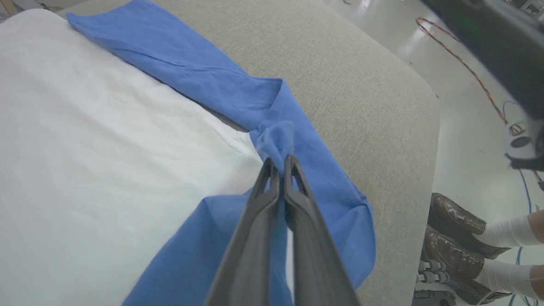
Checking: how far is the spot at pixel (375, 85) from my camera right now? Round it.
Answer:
32 centimeters.
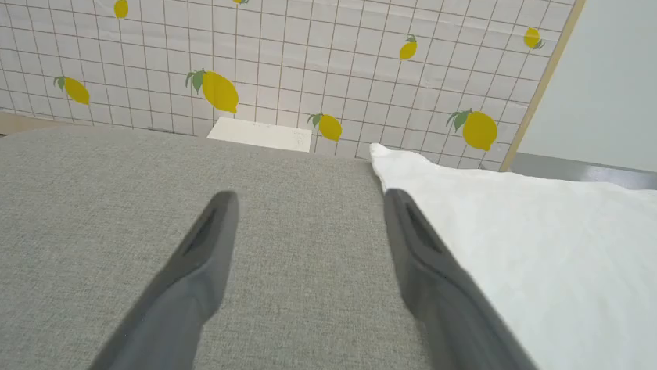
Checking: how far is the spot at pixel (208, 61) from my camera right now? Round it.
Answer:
82 centimeters.
